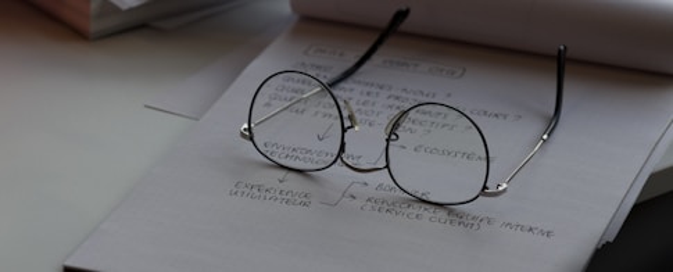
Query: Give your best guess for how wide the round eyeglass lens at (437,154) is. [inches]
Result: about 2.1 inches
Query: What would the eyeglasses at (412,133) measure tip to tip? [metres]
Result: about 0.140 metres
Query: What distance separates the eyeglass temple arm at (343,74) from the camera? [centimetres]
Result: about 101.1 centimetres
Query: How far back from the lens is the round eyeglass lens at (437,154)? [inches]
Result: about 36.5 inches
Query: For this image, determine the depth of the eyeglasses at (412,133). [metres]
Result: about 0.936 metres
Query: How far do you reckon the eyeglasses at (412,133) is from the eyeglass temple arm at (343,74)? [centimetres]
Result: about 8.8 centimetres
